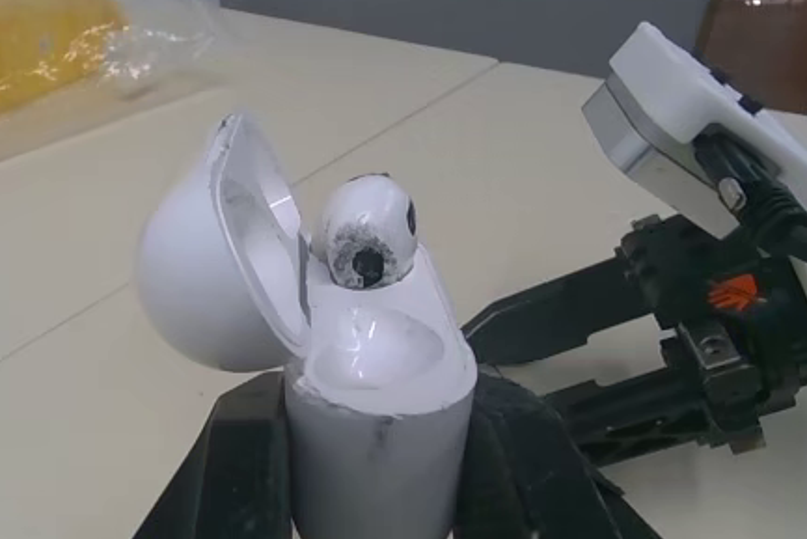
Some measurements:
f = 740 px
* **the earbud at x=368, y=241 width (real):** 1.1 cm
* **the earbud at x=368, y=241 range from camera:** 8.3 cm
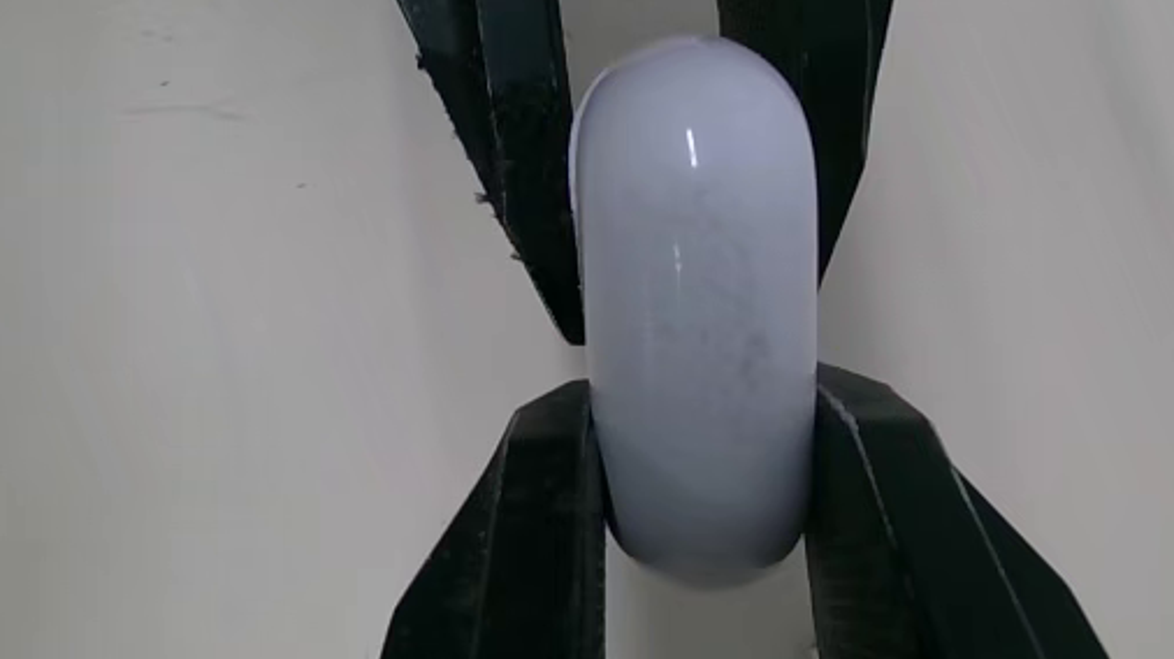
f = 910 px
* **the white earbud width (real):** 2.0 cm
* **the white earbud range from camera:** 7.4 cm
